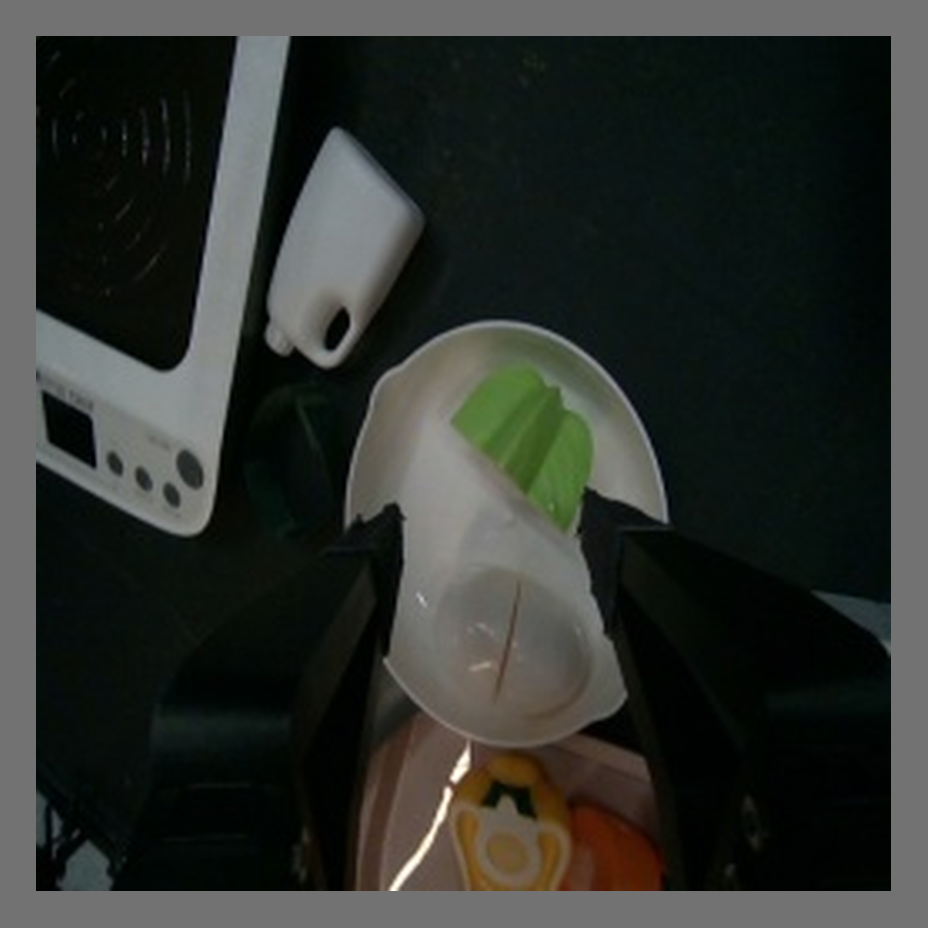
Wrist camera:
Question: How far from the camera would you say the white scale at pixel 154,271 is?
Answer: 8 inches or so.

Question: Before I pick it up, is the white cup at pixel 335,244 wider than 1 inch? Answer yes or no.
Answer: yes

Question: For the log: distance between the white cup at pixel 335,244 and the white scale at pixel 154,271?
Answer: Approximately 3 inches.

